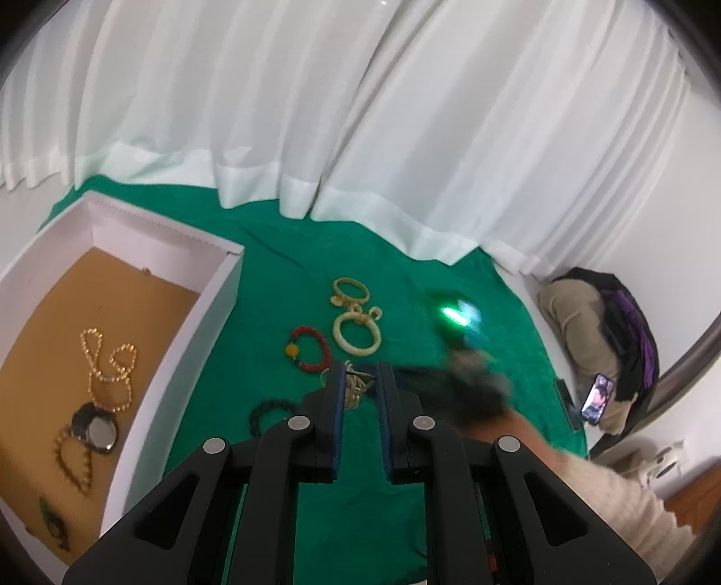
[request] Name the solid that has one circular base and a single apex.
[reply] A cone
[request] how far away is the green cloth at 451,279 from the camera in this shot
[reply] 69.1 centimeters.
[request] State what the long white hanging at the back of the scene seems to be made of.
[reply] Fabric
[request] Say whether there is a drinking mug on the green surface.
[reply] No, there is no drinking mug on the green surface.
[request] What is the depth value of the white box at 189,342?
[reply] 22.2 centimeters.
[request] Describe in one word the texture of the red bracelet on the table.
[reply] Beaded
